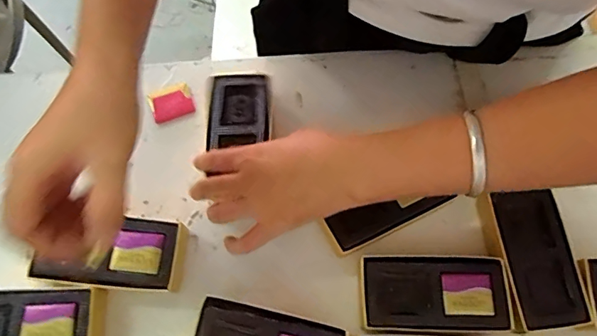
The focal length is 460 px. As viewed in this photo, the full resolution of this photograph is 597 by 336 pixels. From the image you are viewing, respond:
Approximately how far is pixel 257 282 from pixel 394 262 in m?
0.118

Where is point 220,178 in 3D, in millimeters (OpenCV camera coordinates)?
(-60, 8, 352)

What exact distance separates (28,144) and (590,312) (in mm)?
413

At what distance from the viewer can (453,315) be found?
358mm

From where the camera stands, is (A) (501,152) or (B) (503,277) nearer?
(A) (501,152)

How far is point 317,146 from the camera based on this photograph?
0.327 m

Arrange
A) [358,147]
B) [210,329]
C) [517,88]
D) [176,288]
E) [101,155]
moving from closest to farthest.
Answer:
[101,155], [358,147], [210,329], [176,288], [517,88]

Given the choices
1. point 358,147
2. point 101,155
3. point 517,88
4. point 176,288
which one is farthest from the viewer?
point 517,88

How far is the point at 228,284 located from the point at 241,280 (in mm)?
11

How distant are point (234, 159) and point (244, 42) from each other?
1.952 ft

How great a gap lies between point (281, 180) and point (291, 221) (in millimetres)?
31

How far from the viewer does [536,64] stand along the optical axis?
48.7 centimetres

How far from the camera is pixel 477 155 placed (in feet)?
0.901

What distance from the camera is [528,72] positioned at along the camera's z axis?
48.8 cm

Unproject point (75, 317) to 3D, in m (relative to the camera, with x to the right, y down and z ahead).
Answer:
(-0.170, 0.114, 0.351)

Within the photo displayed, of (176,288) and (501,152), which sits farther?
(176,288)

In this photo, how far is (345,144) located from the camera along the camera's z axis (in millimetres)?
321

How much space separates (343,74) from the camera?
0.468m

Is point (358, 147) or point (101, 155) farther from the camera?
point (358, 147)

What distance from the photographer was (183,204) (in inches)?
16.29

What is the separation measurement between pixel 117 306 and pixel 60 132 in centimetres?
18.8

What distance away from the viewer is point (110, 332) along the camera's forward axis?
37.1 cm

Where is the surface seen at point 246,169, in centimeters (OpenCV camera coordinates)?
(-3.9, 0.1, 34.0)
